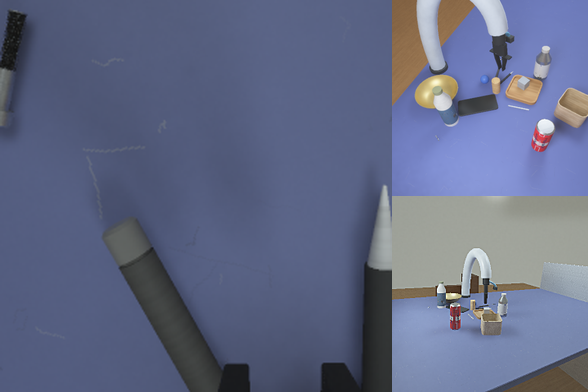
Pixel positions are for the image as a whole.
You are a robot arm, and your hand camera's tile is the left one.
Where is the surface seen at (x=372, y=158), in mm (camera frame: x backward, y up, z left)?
(-134, 11, -50)

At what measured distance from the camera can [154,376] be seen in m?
0.15

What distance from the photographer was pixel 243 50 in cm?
12.9

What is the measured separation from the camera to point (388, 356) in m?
0.14

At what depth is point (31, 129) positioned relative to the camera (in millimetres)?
136

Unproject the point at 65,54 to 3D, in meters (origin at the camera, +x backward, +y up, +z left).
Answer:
(-0.131, 0.038, 0.035)

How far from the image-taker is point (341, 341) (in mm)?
144

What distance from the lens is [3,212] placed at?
140 millimetres

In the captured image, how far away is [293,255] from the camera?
0.459ft

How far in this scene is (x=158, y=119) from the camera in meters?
0.13
